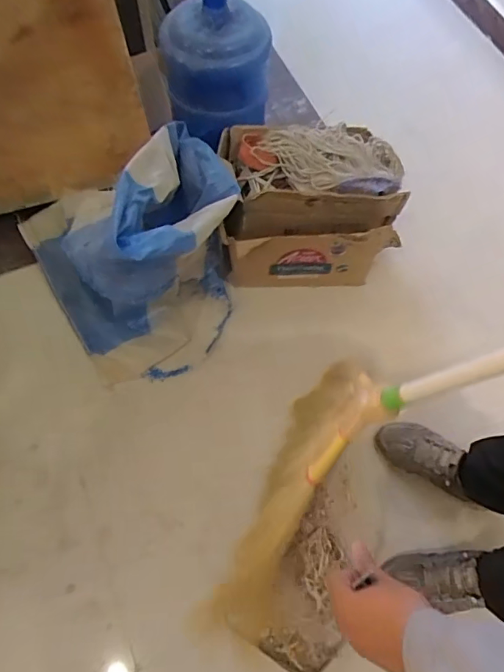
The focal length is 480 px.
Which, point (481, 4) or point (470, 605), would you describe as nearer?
point (470, 605)

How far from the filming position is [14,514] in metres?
1.002

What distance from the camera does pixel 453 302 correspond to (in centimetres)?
125.1

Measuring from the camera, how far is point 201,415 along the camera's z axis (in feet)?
3.526

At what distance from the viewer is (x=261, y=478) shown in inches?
42.34

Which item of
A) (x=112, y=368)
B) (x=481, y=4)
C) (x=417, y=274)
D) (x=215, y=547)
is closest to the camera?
(x=215, y=547)

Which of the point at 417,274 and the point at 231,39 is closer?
the point at 231,39

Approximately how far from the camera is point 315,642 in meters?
0.893

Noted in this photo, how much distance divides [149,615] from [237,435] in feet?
1.281

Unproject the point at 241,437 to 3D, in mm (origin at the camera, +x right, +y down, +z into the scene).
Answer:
(-24, 229, 1088)

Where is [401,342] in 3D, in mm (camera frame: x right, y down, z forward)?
(379, 16, 1218)

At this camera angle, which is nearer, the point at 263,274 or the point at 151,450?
the point at 151,450

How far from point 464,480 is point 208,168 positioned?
80.7cm

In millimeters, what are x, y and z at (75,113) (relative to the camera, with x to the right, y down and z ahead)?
(-436, -549, 1189)

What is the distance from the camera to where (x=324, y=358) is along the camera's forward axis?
1.180 metres

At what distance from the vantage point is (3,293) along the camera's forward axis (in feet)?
3.869

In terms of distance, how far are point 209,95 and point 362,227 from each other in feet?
1.560

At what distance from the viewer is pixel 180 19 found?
3.564ft

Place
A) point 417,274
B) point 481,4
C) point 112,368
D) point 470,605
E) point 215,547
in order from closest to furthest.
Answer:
1. point 470,605
2. point 215,547
3. point 112,368
4. point 417,274
5. point 481,4

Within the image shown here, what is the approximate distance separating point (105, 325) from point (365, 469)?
2.245 feet

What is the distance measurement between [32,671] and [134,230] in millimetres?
834

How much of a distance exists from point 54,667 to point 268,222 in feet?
3.220

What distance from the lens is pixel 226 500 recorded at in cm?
105.2
